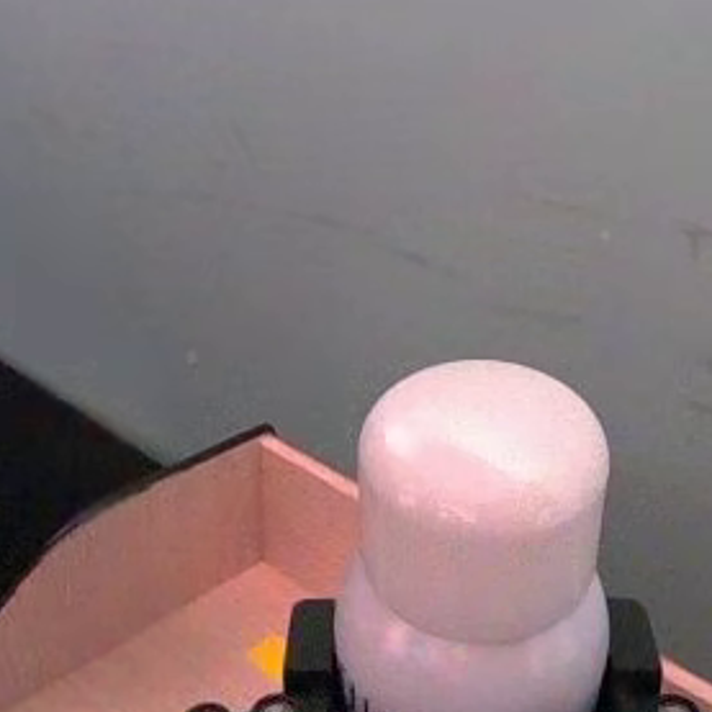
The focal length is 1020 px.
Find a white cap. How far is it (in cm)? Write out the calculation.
Location: (481, 453)
Endpoints: (483, 361), (483, 641)
Size in the image = 641 - 361 = 280 px
True size: about 3.7 cm
Distance from the camera = focal length * true size / size in the image = 1020 * 3.7 / 280 = 13.5 cm
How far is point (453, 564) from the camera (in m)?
0.125
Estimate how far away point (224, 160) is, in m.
0.473
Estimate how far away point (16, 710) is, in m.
0.311
